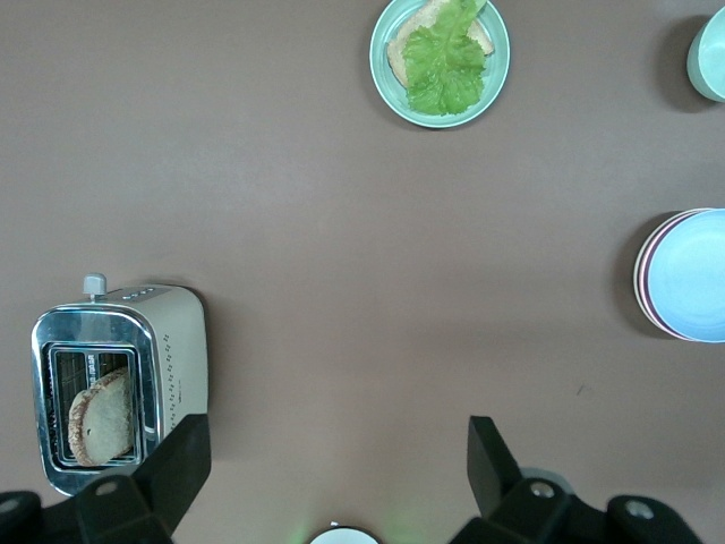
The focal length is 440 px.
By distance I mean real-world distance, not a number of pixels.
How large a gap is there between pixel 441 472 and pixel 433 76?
62.0 cm

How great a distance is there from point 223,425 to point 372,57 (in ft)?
2.022

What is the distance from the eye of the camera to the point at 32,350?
526 mm

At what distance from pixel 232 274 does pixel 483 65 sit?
0.480 meters

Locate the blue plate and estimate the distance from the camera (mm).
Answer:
(697, 275), 659 mm

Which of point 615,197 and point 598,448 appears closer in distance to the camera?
point 615,197

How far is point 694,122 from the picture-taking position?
0.651m

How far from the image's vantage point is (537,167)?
0.660 meters

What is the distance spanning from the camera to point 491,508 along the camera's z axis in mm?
120

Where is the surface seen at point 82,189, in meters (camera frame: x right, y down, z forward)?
(-0.435, -0.133, 0.667)

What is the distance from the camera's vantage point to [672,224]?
63.6 cm

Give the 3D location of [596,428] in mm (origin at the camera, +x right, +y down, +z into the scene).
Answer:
(380, 251, 719)

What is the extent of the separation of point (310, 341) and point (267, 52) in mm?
439

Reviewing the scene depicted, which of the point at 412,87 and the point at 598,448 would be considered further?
the point at 598,448

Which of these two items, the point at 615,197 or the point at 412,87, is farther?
the point at 615,197

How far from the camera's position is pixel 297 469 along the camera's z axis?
2.399 feet

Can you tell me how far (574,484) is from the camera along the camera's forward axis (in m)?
0.733

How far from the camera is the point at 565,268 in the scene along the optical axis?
2.238 ft
